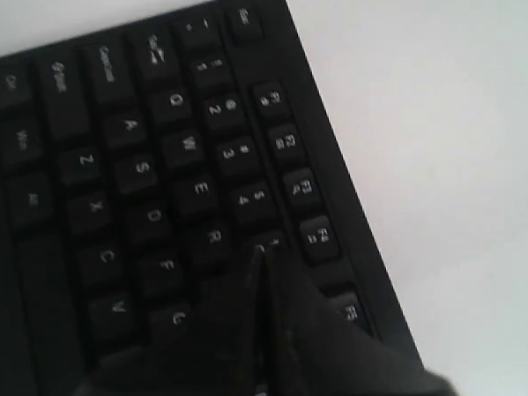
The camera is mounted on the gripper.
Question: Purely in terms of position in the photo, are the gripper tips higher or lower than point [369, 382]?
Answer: higher

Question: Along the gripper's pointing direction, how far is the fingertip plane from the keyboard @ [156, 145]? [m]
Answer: approximately 0.061 m

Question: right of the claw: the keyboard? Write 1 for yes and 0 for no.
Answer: 0

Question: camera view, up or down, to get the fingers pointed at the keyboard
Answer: up

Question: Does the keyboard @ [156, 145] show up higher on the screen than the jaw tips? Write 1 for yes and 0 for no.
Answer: 1

